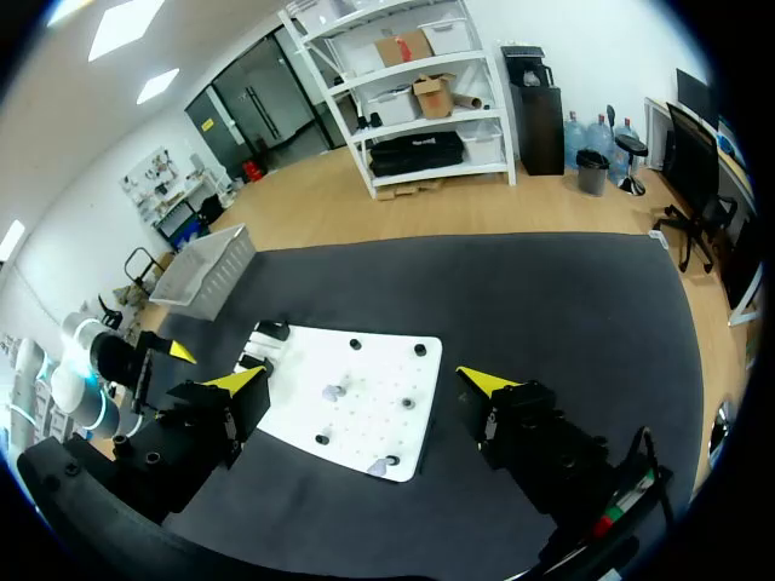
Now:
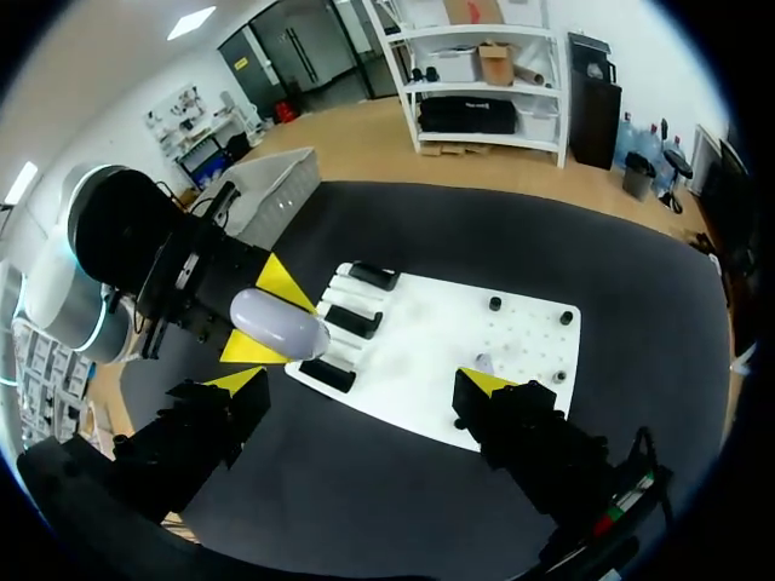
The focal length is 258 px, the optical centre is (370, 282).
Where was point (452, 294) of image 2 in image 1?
[325, 339]
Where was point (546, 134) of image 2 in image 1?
[493, 156]
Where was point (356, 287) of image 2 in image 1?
[265, 340]
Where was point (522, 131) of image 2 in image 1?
[469, 158]
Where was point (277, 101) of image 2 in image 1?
[244, 160]
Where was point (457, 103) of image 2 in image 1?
[404, 144]
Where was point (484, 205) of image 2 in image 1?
[368, 256]
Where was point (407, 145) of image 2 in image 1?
[363, 193]
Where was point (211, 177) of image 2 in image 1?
[188, 241]
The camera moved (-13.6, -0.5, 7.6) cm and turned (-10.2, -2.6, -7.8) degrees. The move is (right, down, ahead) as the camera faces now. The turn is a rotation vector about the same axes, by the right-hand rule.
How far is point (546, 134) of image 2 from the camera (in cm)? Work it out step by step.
Match in image 1: (493, 156)
Lens distortion: too large to triangulate
Estimated depth: about 124.4 cm
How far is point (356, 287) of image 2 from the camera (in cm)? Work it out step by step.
Match in image 1: (265, 340)
Lens distortion: too large to triangulate
Estimated depth: about 30.9 cm
